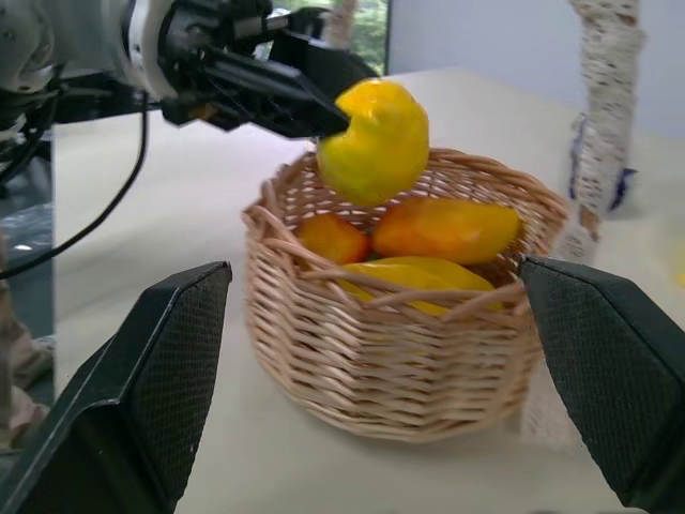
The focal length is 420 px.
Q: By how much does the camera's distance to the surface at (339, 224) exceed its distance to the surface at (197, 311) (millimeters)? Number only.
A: 223
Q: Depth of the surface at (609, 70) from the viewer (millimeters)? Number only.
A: 146
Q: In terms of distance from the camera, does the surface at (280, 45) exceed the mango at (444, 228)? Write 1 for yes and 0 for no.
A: 0
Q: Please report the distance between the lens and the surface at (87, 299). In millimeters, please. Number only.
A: 323
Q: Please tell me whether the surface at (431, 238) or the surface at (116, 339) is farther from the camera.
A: surface at (431, 238)
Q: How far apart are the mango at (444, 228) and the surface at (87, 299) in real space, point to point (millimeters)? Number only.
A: 273
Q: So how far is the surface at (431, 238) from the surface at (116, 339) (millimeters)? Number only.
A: 246
